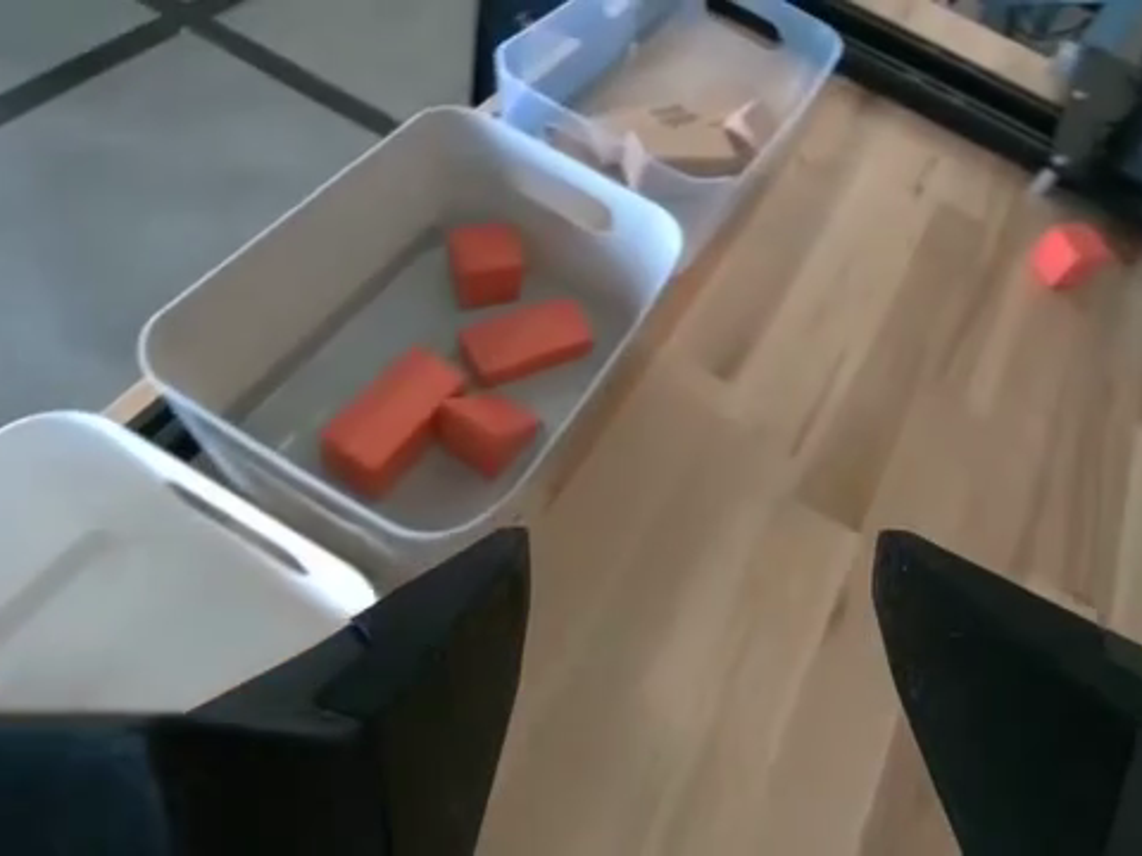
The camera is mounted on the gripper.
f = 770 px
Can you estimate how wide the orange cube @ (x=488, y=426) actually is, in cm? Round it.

Roughly 4 centimetres.

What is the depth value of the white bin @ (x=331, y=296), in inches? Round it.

Maybe 14 inches.

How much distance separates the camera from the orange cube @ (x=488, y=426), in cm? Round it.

Depth: 31 centimetres.

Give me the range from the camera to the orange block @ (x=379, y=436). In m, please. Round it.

Depth: 0.31 metres.

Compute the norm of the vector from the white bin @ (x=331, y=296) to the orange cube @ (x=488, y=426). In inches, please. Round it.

I'd say 4 inches.

